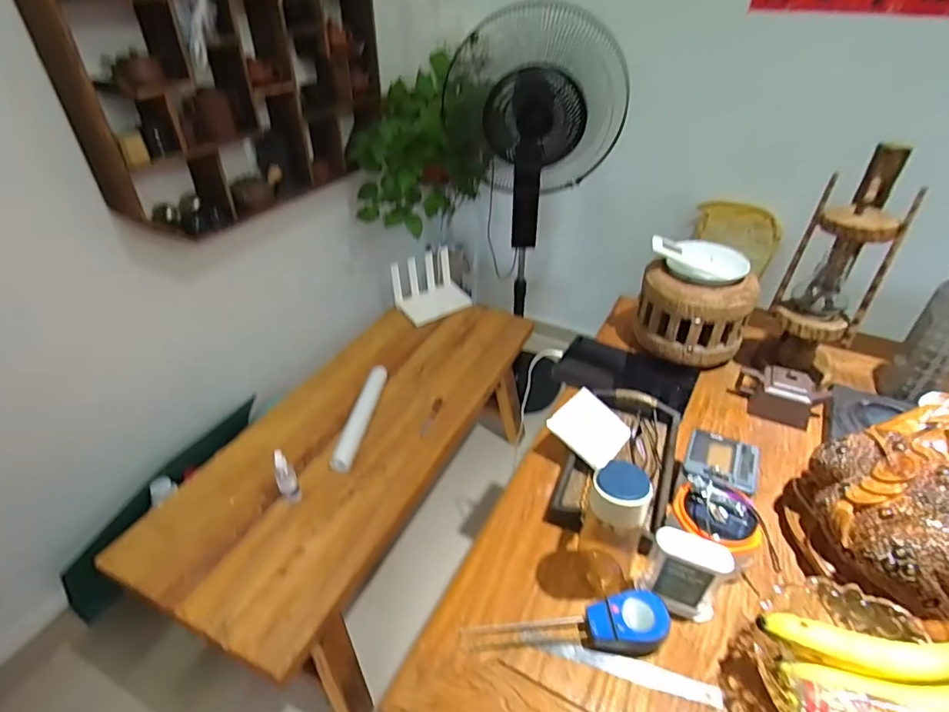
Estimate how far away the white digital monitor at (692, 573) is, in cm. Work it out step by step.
Edge pixels: (654, 538), (734, 570)
Physical span: about 10.5 cm
Apparent span = sqrt((734 - 654)^2 + (570 - 538)^2) = 86 px
Focal length: about 500 px
Depth = focal length * physical span / apparent span = 500 * 10.5 / 86 = 61.0 cm
